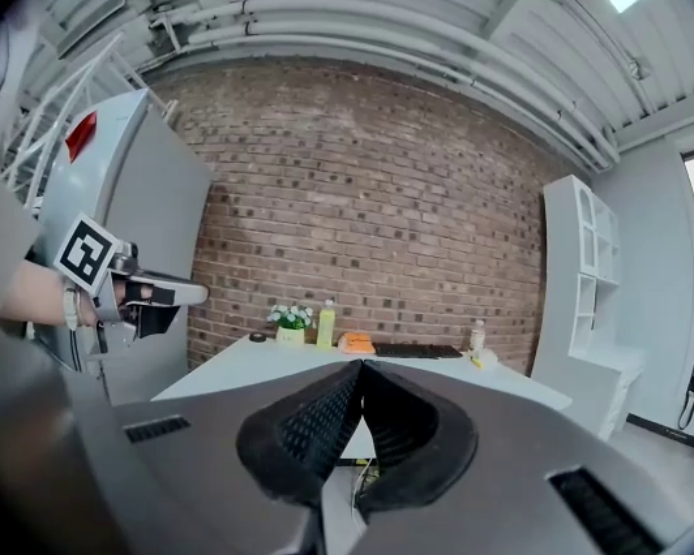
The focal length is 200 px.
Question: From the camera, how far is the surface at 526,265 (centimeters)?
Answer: Approximately 101.0 centimeters

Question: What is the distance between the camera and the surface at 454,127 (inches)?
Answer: Approximately 38.0 inches

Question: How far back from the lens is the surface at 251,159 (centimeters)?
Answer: Approximately 89.6 centimeters

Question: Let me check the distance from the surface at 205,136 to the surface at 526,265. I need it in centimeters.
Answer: Approximately 216.8 centimeters

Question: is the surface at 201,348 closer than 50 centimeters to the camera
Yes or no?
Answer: No

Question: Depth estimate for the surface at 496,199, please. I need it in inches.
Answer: Approximately 38.9 inches

